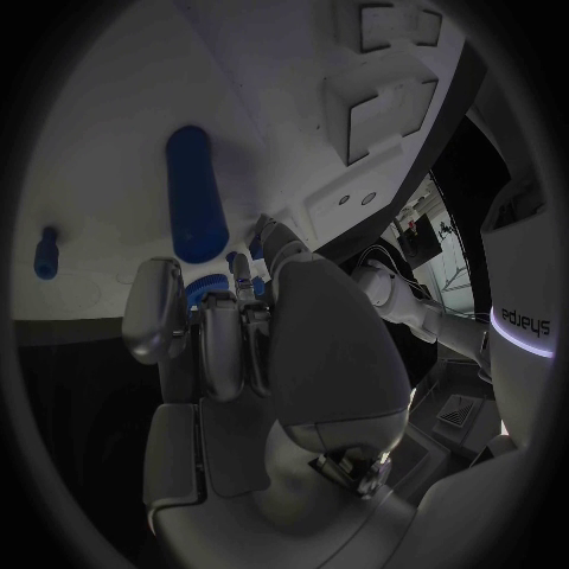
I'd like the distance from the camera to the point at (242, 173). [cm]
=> ~7.1 centimeters
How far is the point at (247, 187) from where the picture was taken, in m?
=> ~0.097 meters
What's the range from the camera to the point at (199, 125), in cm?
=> ~4.1 centimeters
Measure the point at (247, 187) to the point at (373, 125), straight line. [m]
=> ~0.083 meters
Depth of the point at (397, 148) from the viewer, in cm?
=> ~11.0 centimeters
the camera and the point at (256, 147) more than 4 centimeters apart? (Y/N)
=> Y
